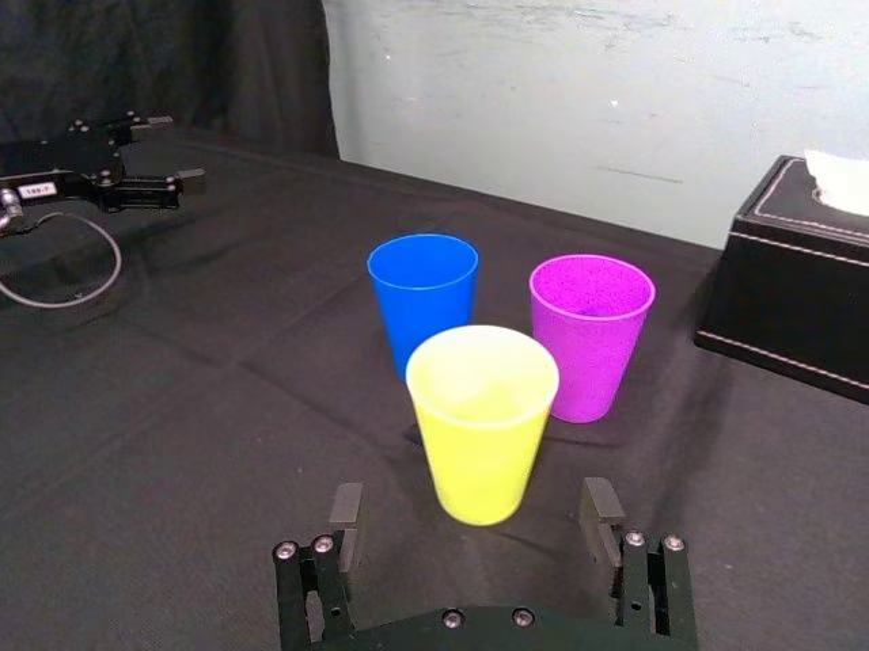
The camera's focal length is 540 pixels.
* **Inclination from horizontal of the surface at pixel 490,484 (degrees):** 81
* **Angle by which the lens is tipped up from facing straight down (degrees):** 54
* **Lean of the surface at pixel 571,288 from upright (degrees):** 3
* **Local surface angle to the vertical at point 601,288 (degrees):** 4
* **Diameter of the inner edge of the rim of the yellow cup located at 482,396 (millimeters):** 60
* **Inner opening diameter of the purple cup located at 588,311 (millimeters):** 60
